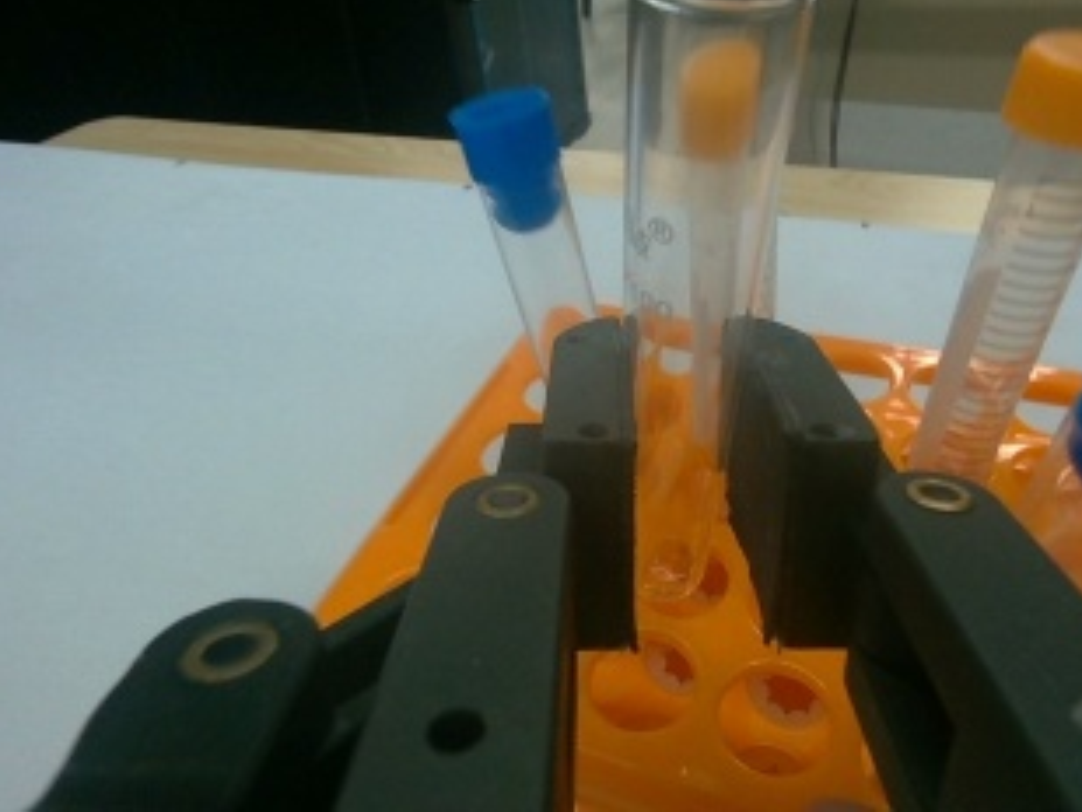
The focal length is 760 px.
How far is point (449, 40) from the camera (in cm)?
146.0
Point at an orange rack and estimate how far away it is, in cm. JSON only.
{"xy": [719, 729], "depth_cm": 12.0}
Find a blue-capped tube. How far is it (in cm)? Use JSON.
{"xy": [502, 120], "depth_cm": 11.8}
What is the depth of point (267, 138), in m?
0.534
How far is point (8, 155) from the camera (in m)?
0.487
